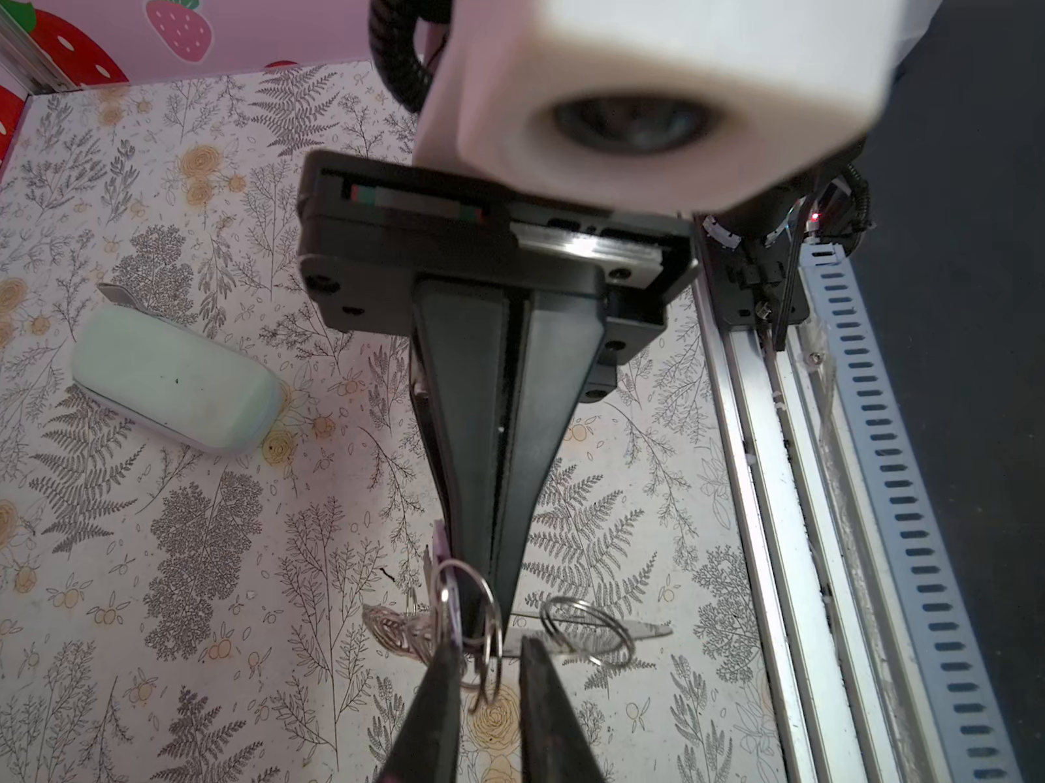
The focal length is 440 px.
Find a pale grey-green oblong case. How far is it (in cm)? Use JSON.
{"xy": [178, 382], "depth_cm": 33.3}
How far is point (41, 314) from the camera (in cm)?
42.0
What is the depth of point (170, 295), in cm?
41.6
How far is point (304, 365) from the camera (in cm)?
38.3
